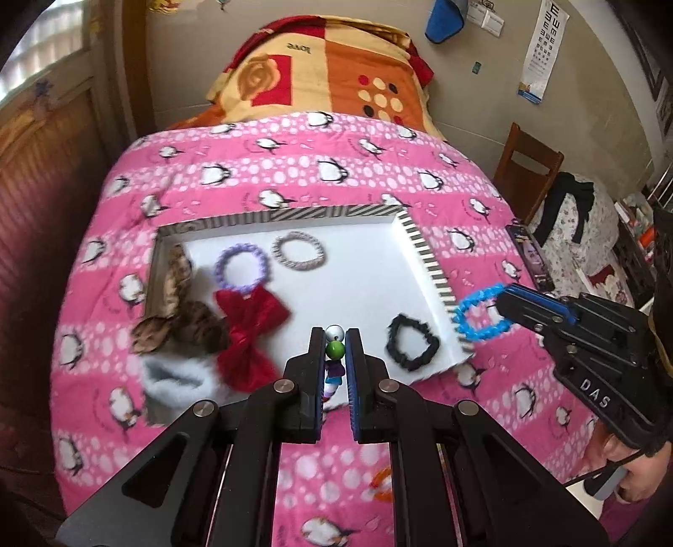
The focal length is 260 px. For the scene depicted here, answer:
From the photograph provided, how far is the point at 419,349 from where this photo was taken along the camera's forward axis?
27.2cm

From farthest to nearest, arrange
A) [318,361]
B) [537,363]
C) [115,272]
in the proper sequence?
1. [537,363]
2. [115,272]
3. [318,361]

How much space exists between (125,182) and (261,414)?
45.6 cm

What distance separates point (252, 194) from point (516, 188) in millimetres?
1092

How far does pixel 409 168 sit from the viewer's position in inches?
17.83

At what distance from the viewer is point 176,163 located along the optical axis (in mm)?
356

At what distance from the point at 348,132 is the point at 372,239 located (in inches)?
9.89

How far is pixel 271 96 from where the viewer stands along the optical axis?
0.435 m

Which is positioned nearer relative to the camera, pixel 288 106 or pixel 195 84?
pixel 288 106

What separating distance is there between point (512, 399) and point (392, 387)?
30.9 centimetres

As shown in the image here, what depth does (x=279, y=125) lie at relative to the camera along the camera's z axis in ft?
1.407

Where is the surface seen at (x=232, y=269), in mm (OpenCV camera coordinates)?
(-116, -7, 285)

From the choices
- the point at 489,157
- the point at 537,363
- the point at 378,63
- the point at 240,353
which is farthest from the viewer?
the point at 489,157

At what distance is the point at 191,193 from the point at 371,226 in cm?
27.8

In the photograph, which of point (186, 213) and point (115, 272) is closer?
point (115, 272)

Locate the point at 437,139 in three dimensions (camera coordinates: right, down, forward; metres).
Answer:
(0.257, -0.336, 0.537)

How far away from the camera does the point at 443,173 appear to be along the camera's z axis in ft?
1.533

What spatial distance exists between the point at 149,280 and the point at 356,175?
0.351m

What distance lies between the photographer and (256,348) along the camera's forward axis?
224 mm

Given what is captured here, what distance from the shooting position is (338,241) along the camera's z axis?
33.7 centimetres

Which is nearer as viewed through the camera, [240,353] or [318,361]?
[318,361]

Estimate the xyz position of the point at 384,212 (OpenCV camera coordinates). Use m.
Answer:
(0.072, -0.089, 0.352)

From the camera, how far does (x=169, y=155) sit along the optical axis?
364 mm
